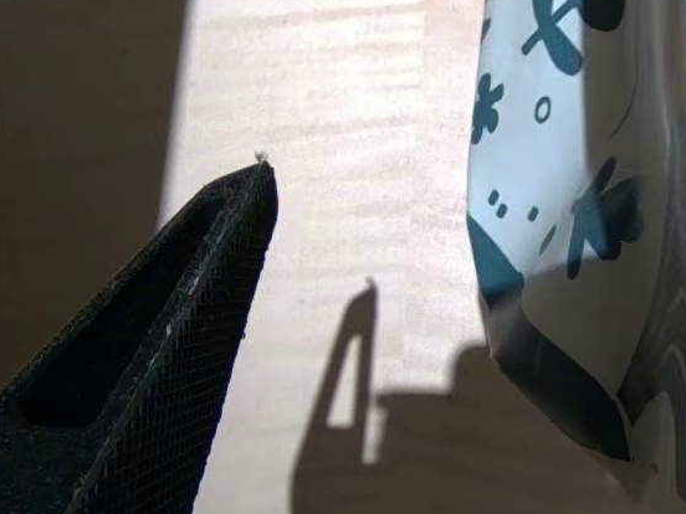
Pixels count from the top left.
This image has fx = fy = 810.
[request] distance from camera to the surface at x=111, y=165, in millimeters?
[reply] 277
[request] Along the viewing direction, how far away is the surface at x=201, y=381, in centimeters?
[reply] 10
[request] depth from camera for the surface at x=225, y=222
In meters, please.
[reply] 0.11
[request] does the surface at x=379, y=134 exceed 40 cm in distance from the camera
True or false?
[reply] False.
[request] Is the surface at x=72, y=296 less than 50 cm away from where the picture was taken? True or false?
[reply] True.
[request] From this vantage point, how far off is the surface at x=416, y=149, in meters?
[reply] 0.26
